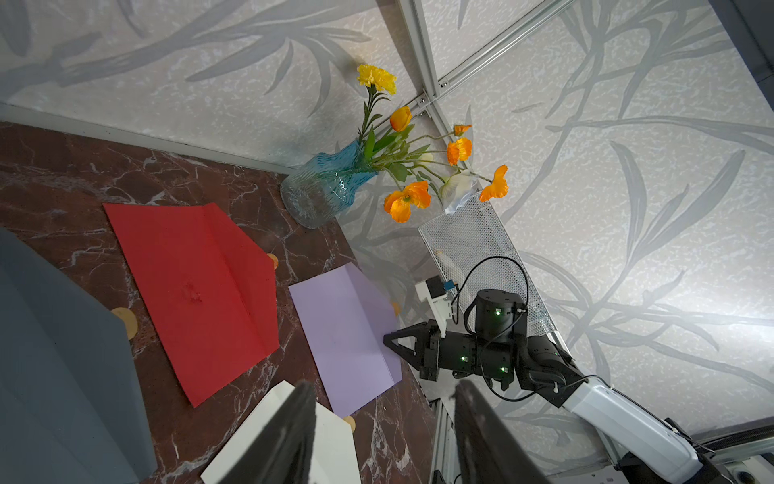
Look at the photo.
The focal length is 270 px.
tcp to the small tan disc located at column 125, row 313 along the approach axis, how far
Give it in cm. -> 10.2 centimetres.
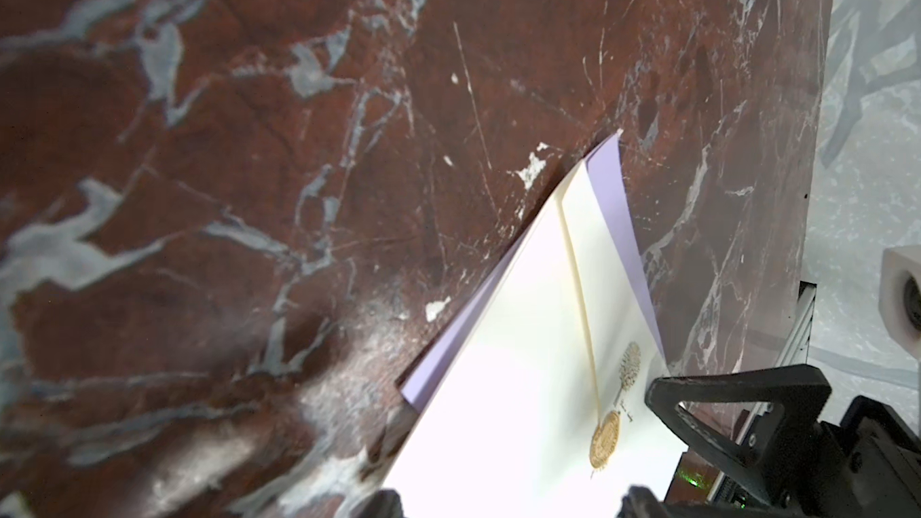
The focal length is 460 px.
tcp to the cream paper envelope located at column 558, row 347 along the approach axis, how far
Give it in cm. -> 7.2 centimetres.
